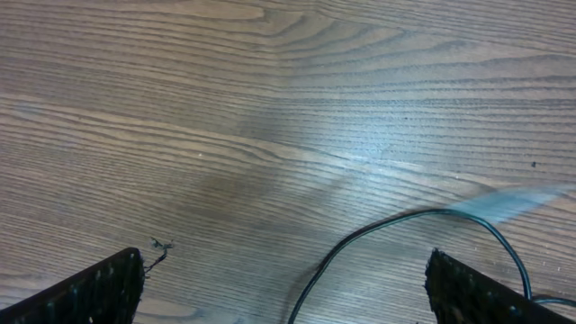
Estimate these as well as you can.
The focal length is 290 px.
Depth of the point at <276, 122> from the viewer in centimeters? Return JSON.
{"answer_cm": 26.8}

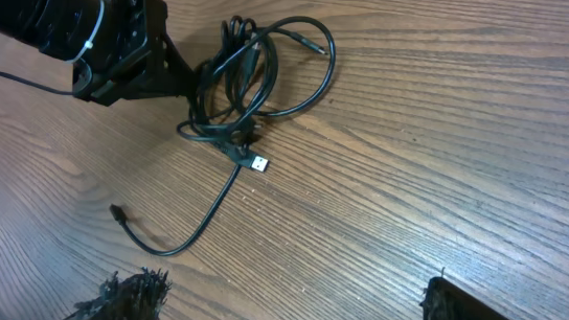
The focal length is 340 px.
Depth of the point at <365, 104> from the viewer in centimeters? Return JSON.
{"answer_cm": 29.0}

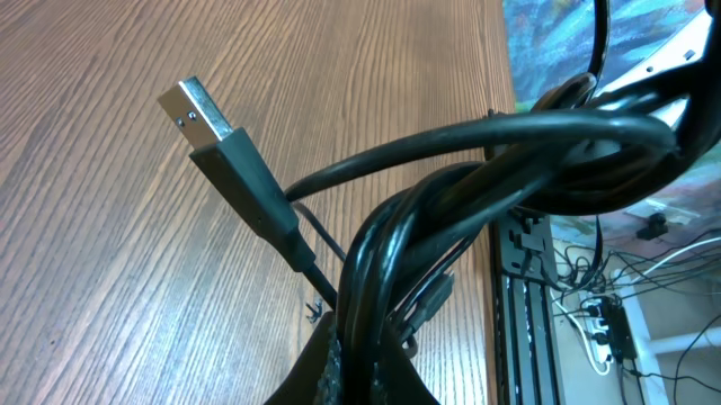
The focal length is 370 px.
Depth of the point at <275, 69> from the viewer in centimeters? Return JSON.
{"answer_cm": 46.9}

